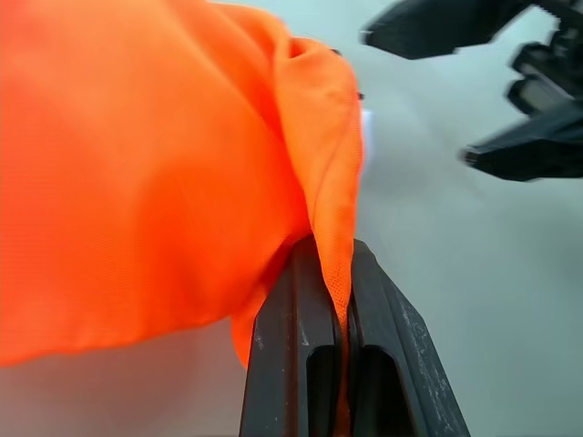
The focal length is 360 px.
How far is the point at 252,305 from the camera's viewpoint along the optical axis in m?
0.08

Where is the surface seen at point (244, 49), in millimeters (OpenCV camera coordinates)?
(-14, -52, 108)

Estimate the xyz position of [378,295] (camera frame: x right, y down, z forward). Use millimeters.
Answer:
(16, 14, 66)

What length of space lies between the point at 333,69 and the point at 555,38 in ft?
0.40

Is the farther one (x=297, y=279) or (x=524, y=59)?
(x=524, y=59)

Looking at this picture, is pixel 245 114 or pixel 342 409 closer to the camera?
pixel 342 409

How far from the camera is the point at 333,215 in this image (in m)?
0.07

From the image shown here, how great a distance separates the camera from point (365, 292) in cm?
6.6

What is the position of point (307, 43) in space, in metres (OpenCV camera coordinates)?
(0.005, -0.053, 0.107)

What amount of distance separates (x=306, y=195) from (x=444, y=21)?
0.13 metres

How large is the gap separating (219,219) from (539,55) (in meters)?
0.16

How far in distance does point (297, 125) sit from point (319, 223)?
0.03 metres

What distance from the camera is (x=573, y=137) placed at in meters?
0.12

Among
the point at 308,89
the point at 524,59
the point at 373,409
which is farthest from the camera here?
the point at 524,59

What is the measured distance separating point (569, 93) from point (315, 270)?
0.14m

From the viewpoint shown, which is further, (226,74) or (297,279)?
(226,74)

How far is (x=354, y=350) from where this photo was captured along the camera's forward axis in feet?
0.20

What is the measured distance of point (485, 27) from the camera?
0.537ft

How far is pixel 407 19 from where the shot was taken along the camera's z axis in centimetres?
15.3

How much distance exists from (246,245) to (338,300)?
0.085ft

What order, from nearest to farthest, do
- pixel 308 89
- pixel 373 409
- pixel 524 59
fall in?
pixel 373 409
pixel 308 89
pixel 524 59

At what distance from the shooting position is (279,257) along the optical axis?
8.0 centimetres

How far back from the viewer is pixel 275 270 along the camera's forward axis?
81 mm
